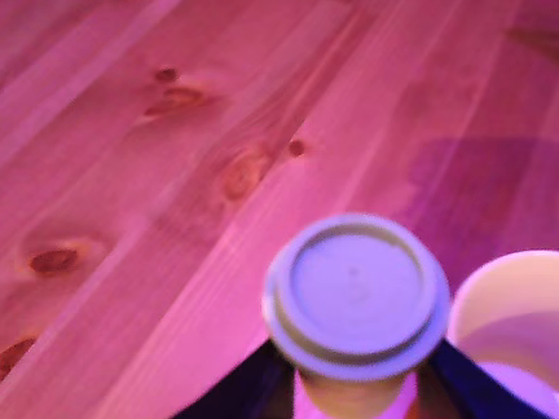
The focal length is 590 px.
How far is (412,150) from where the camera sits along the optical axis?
1.169ft

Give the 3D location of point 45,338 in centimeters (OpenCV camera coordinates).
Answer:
(-11.0, 6.1, 28.9)

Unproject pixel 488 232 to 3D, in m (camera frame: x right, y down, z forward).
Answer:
(0.116, 0.013, 0.321)

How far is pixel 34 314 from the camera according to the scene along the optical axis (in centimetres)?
29.6

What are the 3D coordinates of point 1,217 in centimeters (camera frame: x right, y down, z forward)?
(-14.8, 0.5, 33.0)

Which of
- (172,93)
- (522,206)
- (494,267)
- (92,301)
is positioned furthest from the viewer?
(172,93)

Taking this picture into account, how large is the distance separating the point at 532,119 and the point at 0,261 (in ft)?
1.057

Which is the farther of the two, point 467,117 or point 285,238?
point 467,117

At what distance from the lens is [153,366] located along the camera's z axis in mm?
279

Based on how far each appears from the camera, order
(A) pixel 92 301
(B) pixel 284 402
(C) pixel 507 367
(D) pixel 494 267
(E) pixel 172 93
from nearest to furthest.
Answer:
(B) pixel 284 402
(D) pixel 494 267
(C) pixel 507 367
(A) pixel 92 301
(E) pixel 172 93

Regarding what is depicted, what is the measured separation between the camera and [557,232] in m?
0.320

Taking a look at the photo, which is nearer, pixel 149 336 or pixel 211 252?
pixel 149 336

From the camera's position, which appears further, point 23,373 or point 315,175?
point 315,175

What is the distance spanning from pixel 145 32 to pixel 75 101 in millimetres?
77

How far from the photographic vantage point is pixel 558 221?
324 millimetres

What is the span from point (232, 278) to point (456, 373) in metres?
0.211

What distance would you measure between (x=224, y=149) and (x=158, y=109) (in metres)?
0.054

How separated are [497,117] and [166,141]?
21.0 centimetres

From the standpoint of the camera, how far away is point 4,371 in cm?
27.9

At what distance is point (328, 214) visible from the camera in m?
0.329

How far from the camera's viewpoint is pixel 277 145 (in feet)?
1.180

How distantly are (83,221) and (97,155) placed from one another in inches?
1.85

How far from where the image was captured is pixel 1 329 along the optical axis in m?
0.292
